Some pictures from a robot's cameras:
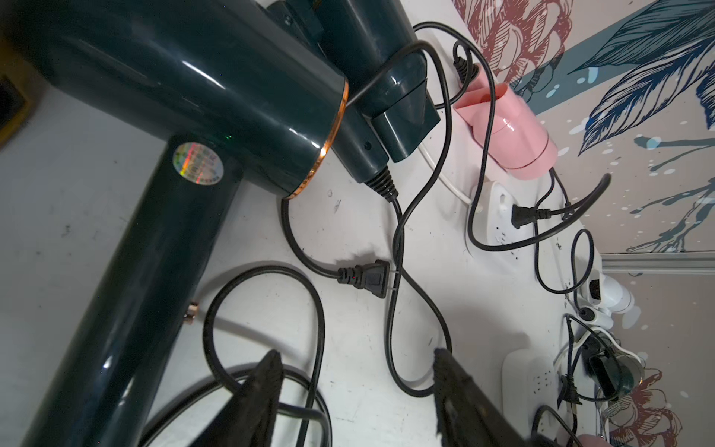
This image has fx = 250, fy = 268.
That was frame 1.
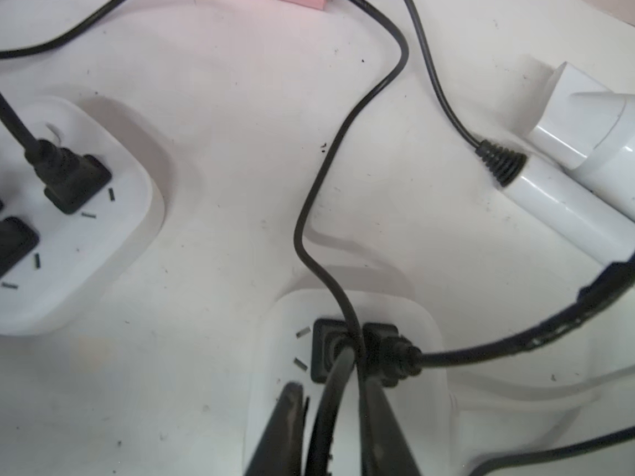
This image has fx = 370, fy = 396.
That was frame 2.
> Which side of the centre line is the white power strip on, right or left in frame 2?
left
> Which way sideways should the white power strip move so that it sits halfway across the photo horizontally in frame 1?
left
